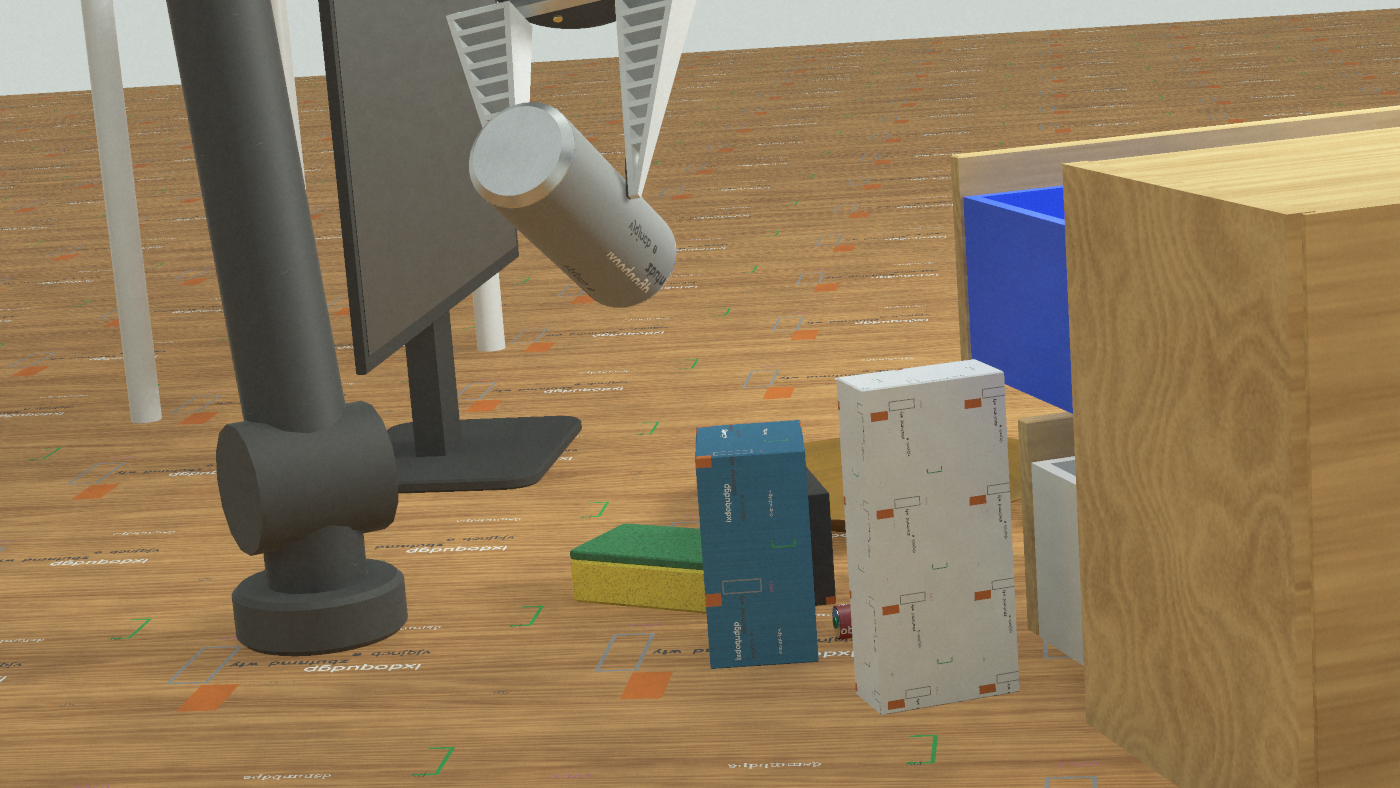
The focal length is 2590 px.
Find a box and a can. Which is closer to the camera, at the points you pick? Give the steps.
Box: at (756, 544), depth ~ 152.7 cm
Can: at (571, 204), depth ~ 119.2 cm
Comparison: 119.2 < 152.7
Closer to the camera: can
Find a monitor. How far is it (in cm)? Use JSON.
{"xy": [421, 235], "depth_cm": 202.0}
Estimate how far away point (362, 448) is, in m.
1.634
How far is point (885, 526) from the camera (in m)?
1.420
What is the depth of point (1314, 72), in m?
4.676
